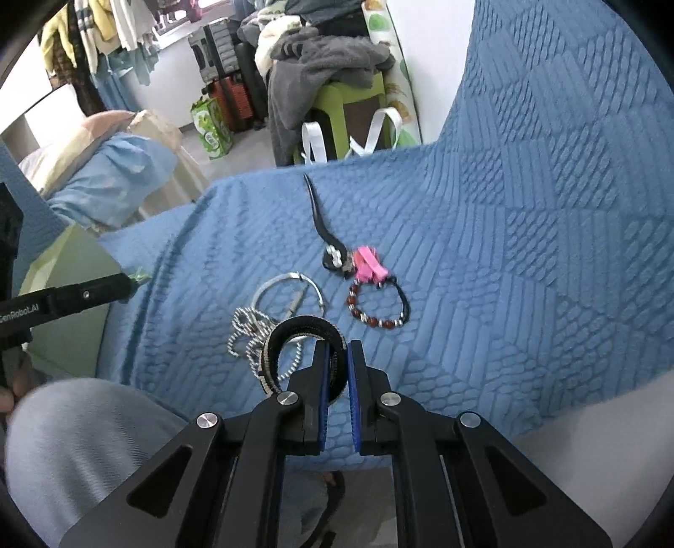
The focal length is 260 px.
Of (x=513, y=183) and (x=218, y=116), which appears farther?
(x=218, y=116)

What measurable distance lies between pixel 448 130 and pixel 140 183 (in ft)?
2.502

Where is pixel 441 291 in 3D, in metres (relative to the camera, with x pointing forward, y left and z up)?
(0.214, -0.094, -0.009)

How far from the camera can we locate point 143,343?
0.212 m

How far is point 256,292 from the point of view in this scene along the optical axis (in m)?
0.233

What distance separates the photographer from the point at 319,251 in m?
0.253

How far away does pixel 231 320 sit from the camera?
220mm

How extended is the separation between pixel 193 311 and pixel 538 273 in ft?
1.027

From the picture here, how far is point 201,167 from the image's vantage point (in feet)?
4.177

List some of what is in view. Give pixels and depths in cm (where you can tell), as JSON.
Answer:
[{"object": "black hair stick", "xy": [318, 211], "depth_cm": 27.5}, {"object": "green stool", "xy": [337, 106], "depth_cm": 54.3}, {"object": "silver hoop", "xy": [289, 281]}, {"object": "pink tassel", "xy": [369, 264], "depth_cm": 22.2}, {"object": "ball chain", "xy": [247, 333]}, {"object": "black patterned bangle", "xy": [295, 331]}]

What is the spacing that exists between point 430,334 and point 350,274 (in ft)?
0.290

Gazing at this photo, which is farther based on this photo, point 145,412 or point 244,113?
point 244,113

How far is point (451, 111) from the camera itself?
24.8 centimetres

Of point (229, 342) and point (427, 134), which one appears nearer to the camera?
point (229, 342)

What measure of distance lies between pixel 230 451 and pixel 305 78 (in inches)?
26.13

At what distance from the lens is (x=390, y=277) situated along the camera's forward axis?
0.225m

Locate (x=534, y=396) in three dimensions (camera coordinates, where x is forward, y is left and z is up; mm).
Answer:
(144, -159, -91)

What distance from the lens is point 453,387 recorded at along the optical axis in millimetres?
168
